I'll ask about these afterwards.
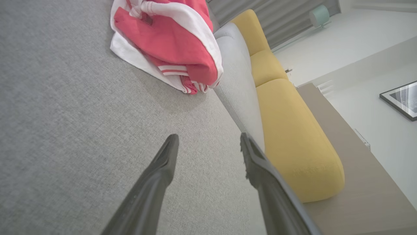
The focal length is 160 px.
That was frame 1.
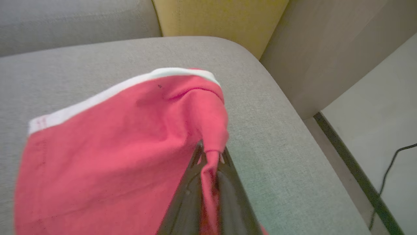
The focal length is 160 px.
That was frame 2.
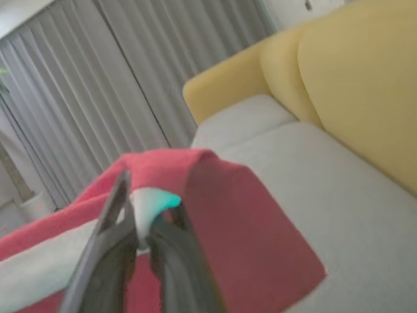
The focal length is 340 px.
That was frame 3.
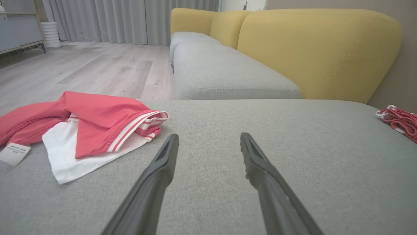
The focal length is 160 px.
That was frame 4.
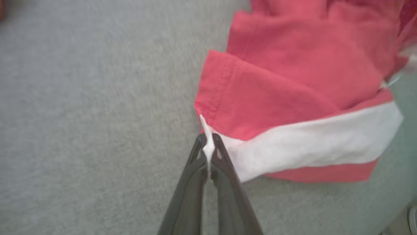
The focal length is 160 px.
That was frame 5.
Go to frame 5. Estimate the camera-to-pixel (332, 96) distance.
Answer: It's roughly 4.0 inches from the lens.
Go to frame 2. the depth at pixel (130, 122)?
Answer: Roughly 6.3 inches.
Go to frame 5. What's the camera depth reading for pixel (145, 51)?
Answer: Pixel (145, 51) sits about 5.0 inches away.
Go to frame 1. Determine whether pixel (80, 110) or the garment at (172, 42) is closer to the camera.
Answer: Pixel (80, 110), by the look of it.
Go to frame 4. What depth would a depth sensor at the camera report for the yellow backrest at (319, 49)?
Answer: Somewhere near 27.6 inches.
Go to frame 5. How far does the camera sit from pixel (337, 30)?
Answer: Maybe 4.1 inches.
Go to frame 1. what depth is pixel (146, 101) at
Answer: Depth: 7.8 inches.
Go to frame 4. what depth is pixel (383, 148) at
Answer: It's 12.0 inches away.
